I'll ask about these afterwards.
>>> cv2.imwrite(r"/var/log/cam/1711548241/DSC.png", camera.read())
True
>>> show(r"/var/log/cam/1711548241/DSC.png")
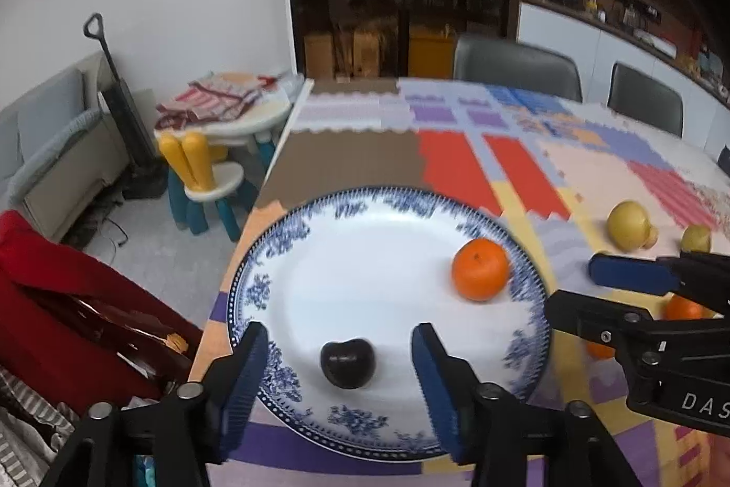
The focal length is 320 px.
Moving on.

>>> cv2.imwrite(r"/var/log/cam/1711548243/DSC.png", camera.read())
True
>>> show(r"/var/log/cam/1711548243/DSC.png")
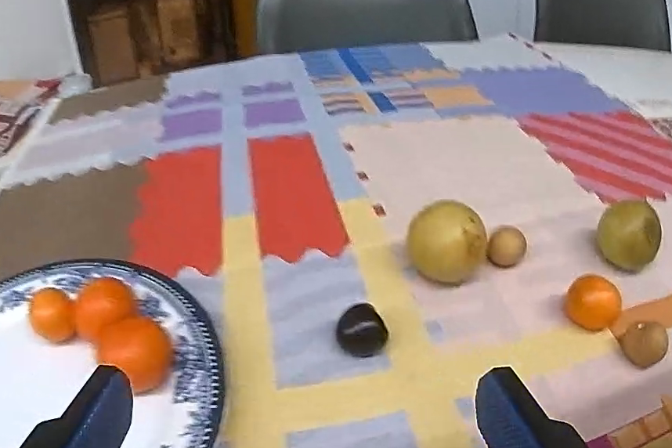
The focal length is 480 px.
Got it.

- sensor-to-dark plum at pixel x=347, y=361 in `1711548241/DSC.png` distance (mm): 156
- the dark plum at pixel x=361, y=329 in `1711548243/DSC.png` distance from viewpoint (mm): 239
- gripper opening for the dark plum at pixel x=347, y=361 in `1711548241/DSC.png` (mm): 28
